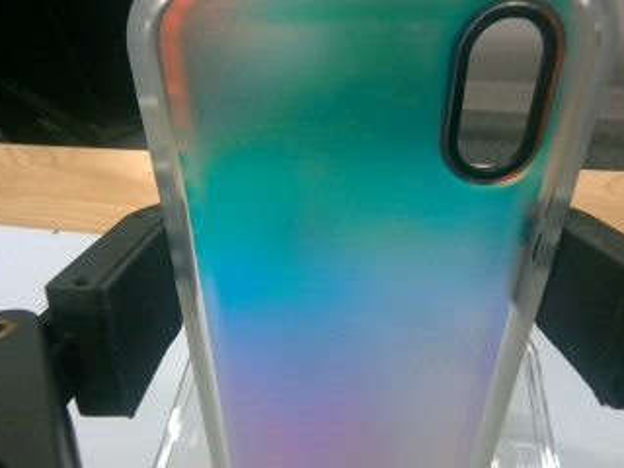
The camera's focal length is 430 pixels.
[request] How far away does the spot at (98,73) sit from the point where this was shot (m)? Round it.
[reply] Maybe 1.24 meters.
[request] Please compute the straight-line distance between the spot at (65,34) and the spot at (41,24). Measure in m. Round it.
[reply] roughly 0.05 meters
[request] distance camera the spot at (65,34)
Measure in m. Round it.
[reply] Its depth is about 1.10 meters.
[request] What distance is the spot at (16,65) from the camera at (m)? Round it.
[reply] Depth: 1.19 meters.
